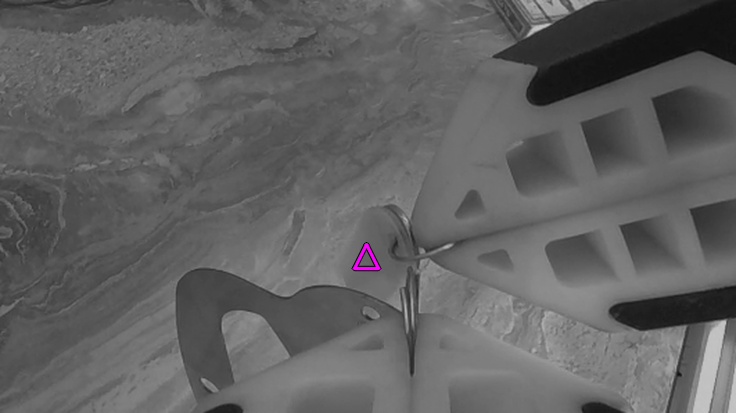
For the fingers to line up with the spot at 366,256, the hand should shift 1cm left.
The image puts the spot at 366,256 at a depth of 12cm.
